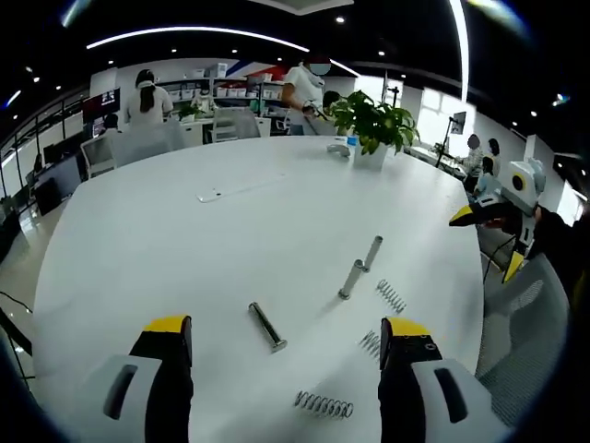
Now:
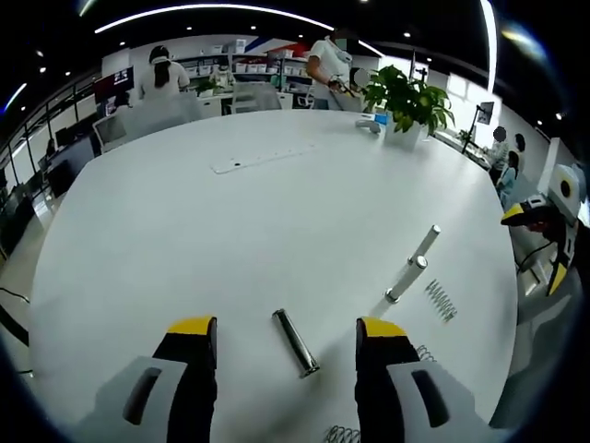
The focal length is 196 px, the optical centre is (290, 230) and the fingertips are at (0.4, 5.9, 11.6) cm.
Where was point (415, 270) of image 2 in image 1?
[357, 271]
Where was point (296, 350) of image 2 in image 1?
[268, 329]
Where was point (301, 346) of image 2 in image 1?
[272, 327]
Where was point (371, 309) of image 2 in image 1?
[327, 303]
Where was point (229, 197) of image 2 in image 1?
[212, 223]
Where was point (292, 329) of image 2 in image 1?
[263, 315]
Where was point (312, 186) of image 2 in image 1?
[283, 211]
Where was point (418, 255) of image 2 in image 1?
[366, 259]
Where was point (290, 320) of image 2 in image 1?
[261, 309]
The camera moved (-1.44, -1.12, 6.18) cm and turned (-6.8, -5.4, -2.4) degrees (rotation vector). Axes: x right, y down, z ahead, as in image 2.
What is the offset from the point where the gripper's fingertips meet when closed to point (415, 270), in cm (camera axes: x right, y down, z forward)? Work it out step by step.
In image 1: (357, 271)
Lens distortion: too large to triangulate
Depth ≈ 13.6 cm
Right of the camera ≈ 10.4 cm
Down from the camera ≈ 3.4 cm
Offset = (right, down, depth) − fingertips = (10.4, 3.4, 13.6) − (0.4, 5.9, 11.6) = (10.0, -2.5, 2.0) cm
Would the fingertips close on that exact spot? no
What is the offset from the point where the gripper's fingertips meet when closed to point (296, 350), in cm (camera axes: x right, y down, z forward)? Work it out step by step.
In image 1: (268, 329)
Lens distortion: too large to triangulate
Depth ≈ 12.8 cm
Right of the camera ≈ 0.5 cm
Down from the camera ≈ 9.1 cm
Offset = (right, down, depth) − fingertips = (0.5, 9.1, 12.8) − (0.4, 5.9, 11.6) = (0.1, 3.2, 1.2) cm
Would the fingertips close on that exact spot? no
